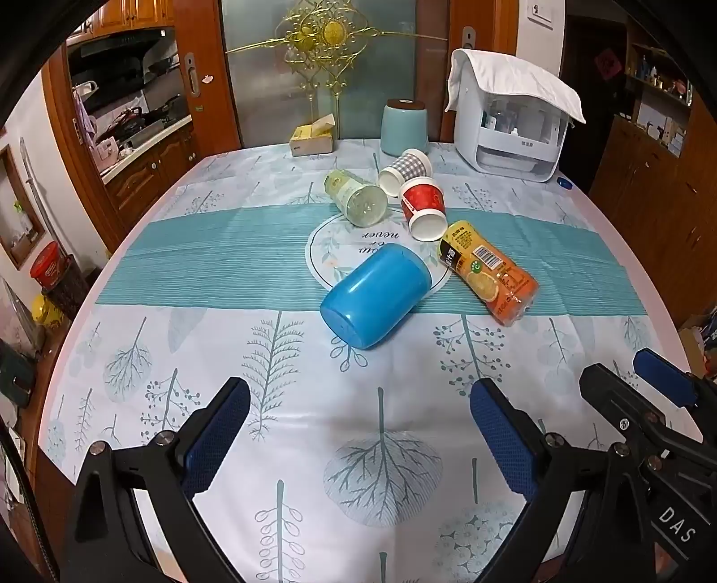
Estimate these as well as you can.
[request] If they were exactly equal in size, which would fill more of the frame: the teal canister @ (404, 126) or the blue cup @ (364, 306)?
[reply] the blue cup
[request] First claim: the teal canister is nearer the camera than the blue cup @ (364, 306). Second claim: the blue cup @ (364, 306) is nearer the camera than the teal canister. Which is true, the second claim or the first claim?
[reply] the second claim
